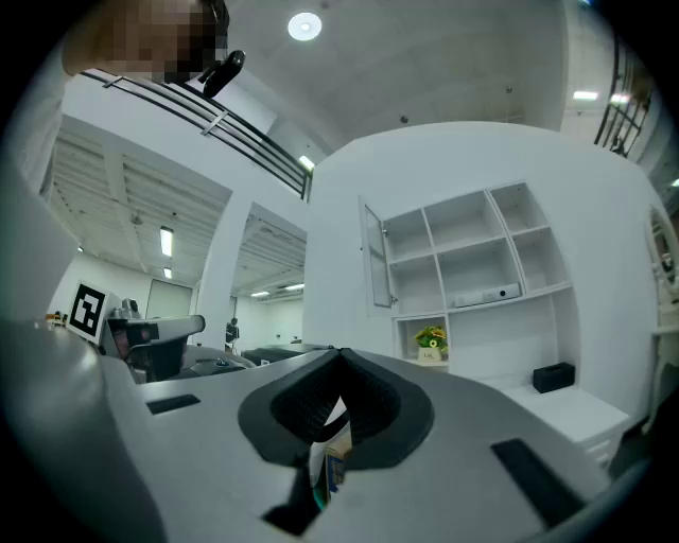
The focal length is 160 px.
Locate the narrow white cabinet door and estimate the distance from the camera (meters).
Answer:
[372, 256], 0.777 meters

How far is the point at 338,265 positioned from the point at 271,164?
5.997 feet

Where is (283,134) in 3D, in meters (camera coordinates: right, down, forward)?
(-1.510, -3.783, 3.475)

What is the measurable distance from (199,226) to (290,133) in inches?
139.40

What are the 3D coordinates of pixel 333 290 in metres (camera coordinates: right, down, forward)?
(-0.048, 0.169, 1.470)

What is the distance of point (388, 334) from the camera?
42.11 inches

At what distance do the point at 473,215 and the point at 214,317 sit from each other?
77.57 inches

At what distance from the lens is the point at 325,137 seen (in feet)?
9.60

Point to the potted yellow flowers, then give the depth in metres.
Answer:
(430, 340), 0.712 metres

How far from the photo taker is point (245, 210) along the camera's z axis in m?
1.31

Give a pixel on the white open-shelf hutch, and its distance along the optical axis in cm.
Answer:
(468, 260), 85.6 cm

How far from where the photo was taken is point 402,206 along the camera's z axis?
1.26m

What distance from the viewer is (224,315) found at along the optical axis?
1.04 meters

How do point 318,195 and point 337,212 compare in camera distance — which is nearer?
point 337,212

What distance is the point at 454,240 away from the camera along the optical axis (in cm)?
94.1

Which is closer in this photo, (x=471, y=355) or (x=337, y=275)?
(x=471, y=355)

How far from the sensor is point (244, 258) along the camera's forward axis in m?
3.02

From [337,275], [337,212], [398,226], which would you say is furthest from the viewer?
[337,212]

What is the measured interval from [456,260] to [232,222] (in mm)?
1711

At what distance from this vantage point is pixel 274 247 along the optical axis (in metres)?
2.68
